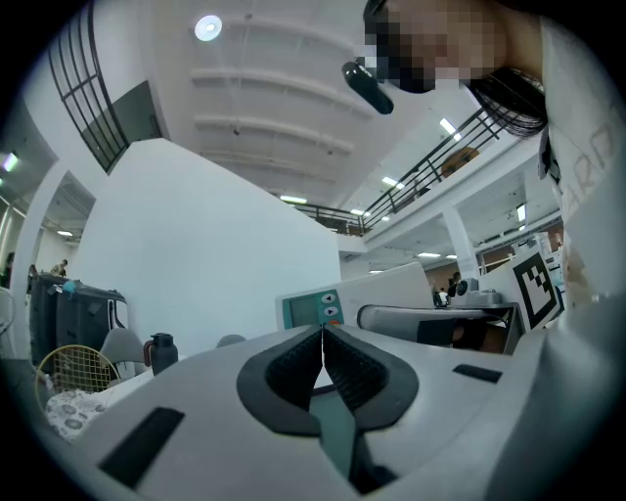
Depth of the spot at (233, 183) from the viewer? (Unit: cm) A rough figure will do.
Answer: ~169 centimeters
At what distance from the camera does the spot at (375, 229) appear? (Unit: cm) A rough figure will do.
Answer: ~387 centimeters
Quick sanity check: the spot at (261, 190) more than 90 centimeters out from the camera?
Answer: yes
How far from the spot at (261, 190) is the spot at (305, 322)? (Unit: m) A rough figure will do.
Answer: ~2.05 meters
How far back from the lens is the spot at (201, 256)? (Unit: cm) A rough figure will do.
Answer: ~130 centimeters
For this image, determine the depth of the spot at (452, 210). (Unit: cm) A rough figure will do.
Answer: ~196 centimeters
